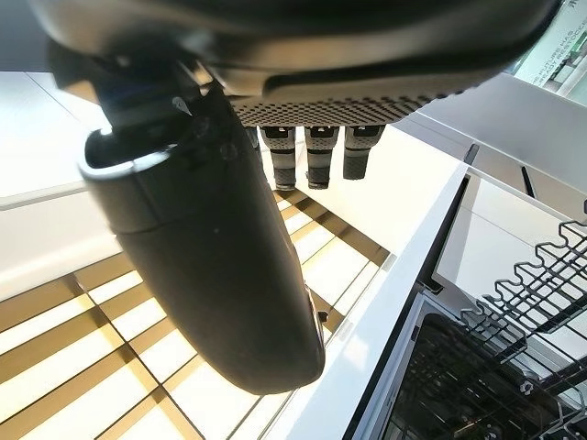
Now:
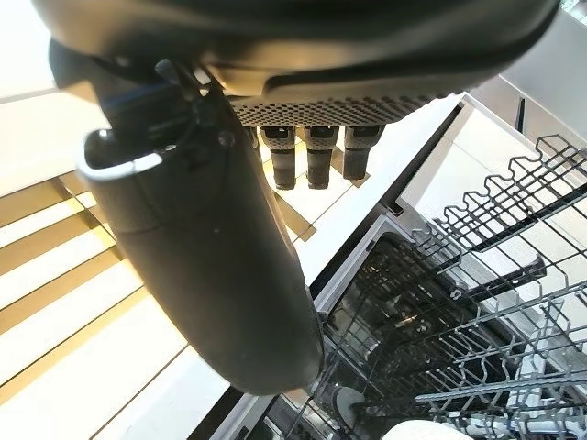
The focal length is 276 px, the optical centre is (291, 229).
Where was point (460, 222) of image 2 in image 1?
[517, 298]
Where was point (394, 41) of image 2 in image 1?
on the gripper
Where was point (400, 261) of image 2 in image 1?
[451, 350]
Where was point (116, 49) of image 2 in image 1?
on the gripper
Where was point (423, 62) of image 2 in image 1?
on the gripper
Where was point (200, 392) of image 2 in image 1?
out of view
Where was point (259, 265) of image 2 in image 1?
on the gripper
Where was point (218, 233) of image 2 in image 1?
on the gripper
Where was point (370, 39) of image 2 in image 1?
on the gripper
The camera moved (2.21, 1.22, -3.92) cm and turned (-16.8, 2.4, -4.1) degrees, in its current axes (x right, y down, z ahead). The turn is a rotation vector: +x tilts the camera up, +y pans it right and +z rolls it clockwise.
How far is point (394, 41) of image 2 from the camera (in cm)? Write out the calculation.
Match in image 1: it moves with the camera, so can't triangulate
Depth by eye ≈ 4.8 cm
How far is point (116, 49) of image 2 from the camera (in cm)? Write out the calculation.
Match in image 1: it moves with the camera, so can't triangulate
Depth by eye ≈ 4.6 cm
